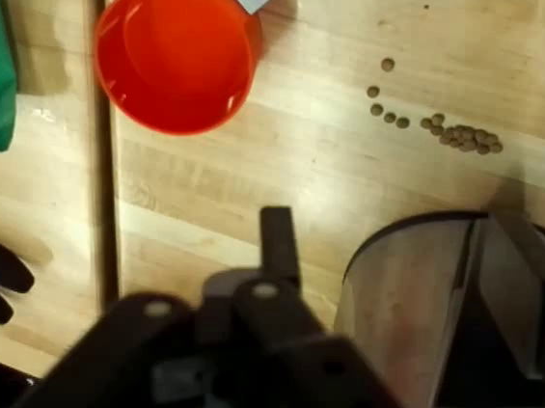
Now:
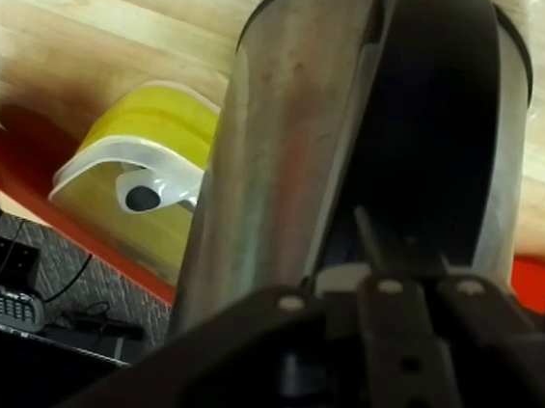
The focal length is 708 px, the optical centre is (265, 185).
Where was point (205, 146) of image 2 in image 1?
hidden
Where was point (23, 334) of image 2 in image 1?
out of view
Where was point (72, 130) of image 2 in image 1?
hidden
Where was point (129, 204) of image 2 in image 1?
out of view
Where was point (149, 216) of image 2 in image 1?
out of view
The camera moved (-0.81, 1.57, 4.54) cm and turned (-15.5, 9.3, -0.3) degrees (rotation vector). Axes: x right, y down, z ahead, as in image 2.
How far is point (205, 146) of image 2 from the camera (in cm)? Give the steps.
Same point in image 1: hidden, so can't triangulate
Estimated depth ~ 42.7 cm
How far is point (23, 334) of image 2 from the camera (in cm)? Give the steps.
Same point in image 1: out of view, so can't triangulate
Estimated depth ~ 168.0 cm
